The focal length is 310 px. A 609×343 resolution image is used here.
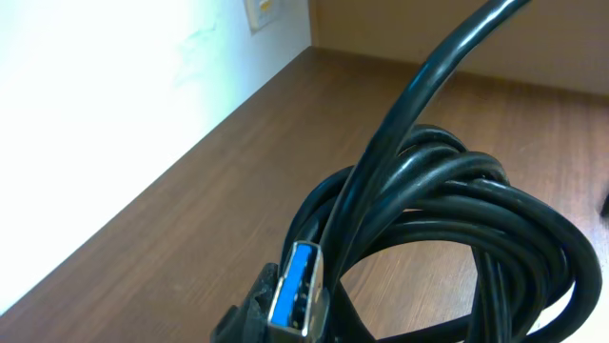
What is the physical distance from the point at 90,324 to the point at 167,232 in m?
0.15

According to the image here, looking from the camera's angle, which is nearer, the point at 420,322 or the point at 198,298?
the point at 420,322

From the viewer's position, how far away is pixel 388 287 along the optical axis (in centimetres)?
40.1

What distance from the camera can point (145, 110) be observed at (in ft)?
1.71

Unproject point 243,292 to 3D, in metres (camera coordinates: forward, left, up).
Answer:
(0.417, 0.084, -0.162)

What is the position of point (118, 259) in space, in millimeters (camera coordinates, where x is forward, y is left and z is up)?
(472, 287, -135)

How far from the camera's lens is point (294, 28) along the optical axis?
0.81 metres

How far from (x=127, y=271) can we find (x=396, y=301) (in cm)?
38.5

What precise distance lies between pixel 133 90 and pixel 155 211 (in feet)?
0.67

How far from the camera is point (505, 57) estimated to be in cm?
67.2

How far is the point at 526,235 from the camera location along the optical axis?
0.10m

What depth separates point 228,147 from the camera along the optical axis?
626 mm

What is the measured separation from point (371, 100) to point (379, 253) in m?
0.37

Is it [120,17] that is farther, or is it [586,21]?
[586,21]

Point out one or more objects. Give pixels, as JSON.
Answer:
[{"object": "blue plug", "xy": [292, 297]}]

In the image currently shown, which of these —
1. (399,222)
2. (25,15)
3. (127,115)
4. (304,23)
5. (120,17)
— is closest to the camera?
(399,222)

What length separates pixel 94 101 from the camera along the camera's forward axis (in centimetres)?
44.7

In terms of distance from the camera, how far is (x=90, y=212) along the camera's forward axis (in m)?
0.49
